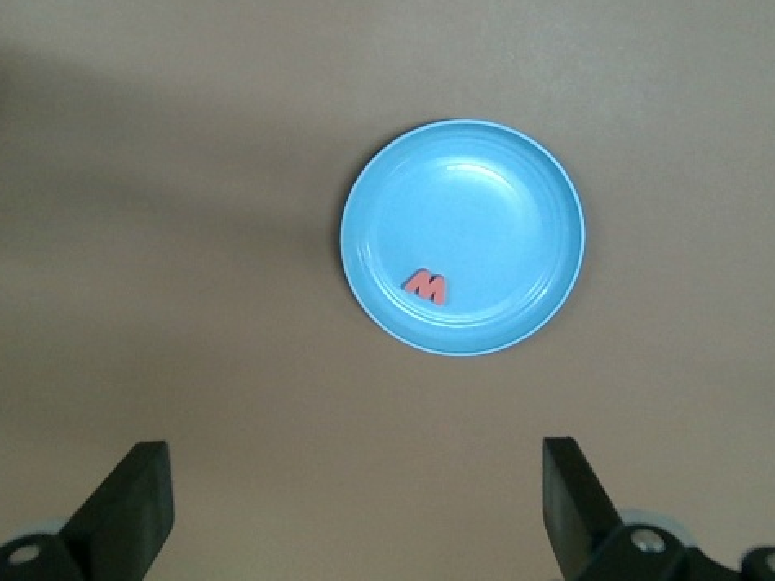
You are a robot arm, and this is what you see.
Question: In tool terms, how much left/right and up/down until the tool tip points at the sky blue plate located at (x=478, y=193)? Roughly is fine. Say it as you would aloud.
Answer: Eight centimetres right, four centimetres up.

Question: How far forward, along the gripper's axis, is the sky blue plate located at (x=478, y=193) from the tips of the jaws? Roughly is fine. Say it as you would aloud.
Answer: Thirty-six centimetres.

